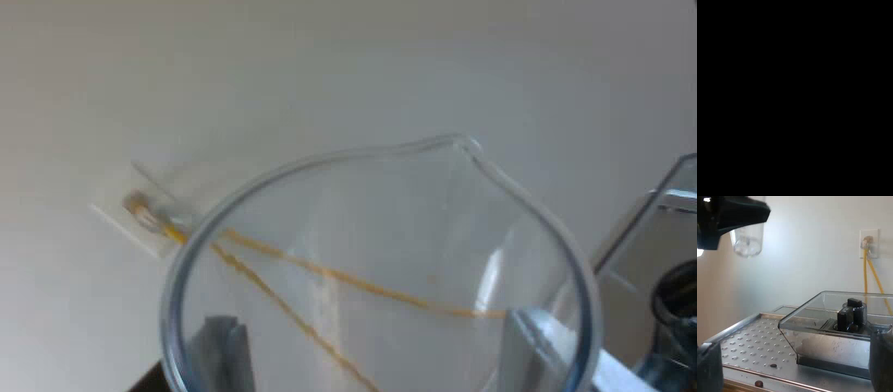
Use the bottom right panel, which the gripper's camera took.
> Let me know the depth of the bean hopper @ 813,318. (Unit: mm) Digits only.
391
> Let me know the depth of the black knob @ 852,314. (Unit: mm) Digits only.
355
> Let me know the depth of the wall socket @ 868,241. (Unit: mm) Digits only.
1105
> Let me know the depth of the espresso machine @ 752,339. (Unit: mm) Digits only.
416
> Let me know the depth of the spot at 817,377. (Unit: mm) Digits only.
294
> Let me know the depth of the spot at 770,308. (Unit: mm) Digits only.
1413
